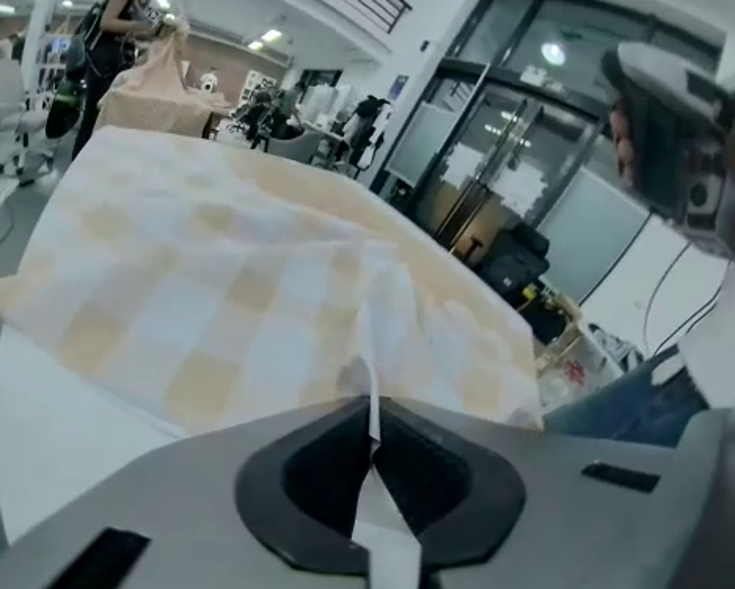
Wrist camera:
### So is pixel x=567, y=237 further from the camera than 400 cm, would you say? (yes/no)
no

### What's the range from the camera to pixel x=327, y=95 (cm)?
Somewhere near 371 cm.

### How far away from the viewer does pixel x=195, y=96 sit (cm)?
Approximately 78 cm.

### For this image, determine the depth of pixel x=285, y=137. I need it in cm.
About 289 cm.

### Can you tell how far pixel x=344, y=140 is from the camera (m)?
I'd estimate 3.34 m.

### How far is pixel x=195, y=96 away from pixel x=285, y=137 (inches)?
That's roughly 98 in.

